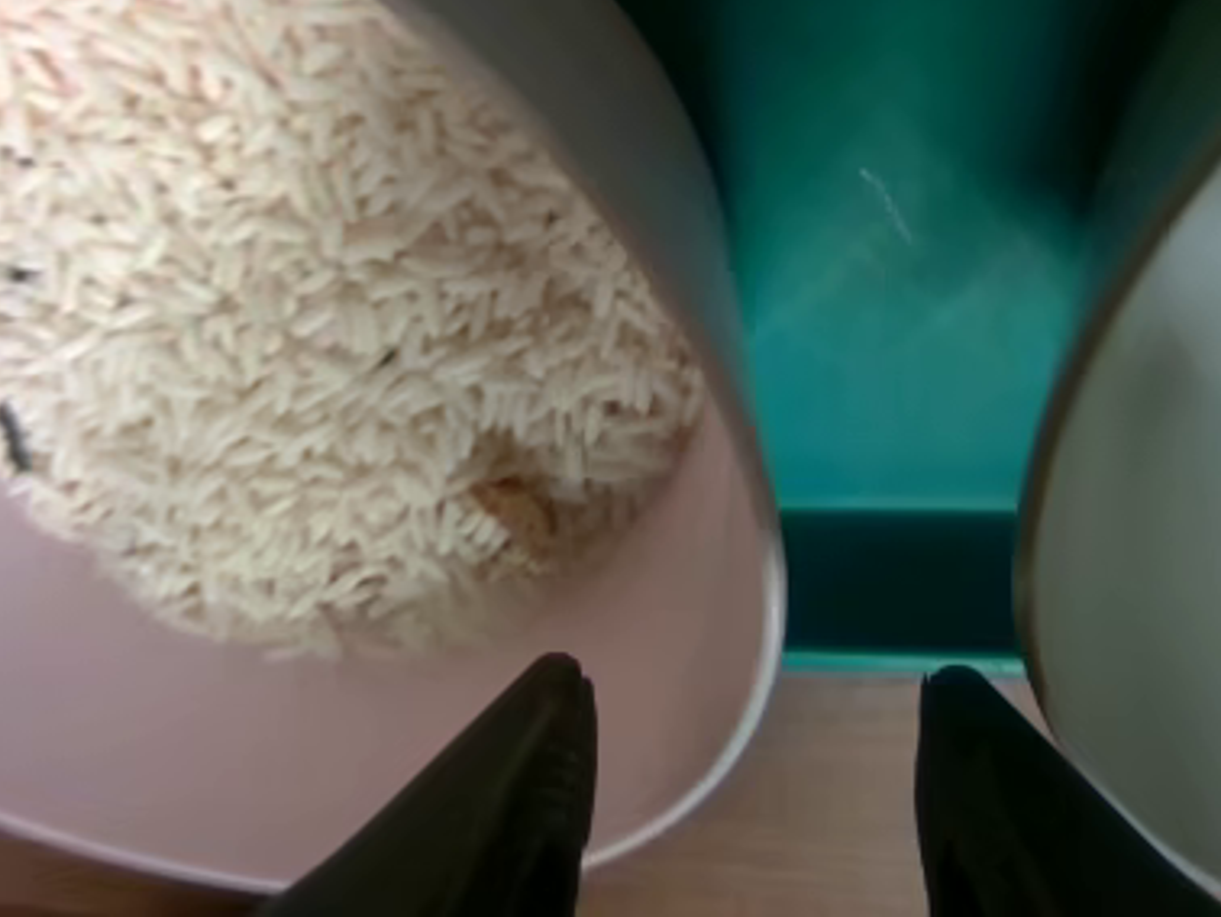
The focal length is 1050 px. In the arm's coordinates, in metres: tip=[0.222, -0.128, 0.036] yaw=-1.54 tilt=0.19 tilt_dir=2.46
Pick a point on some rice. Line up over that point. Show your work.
Rice: at (308, 356)
Going straight down, the gripper lands at: (751, 693)
Error right in the picture: about -0.052 m
Error up in the picture: about 0.015 m
Picture right, in the arm's axes = (cos(yaw), sin(yaw)) = (cos(-1.54), sin(-1.54)) = (0.031, -1.000)
Picture up, in the arm's axes = (-sin(yaw), cos(yaw)) = (1.000, 0.031)
Move = error right * picture right + error up * picture up = -0.052 * (0.031, -1.000) + 0.015 * (1.000, 0.031) = (0.013, 0.052) m
Goal = tip + move = (0.222, -0.128) + (0.013, 0.052) = (0.235, -0.076) m
Length of the move = sqrt(0.013^2 + 0.052^2) = 0.054 m
Lined up before moving (within 0.02 m)? 0.054 >= 0.02, so no
